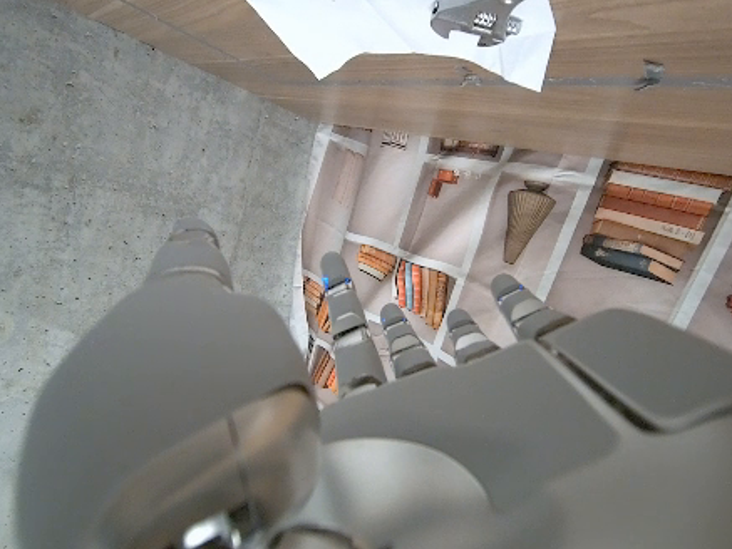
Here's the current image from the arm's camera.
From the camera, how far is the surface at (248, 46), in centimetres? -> 53.7
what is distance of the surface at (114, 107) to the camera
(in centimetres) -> 71.0
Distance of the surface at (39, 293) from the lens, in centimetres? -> 70.6
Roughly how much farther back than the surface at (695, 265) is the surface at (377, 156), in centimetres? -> 39.0
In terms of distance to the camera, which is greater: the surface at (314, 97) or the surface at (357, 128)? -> surface at (357, 128)
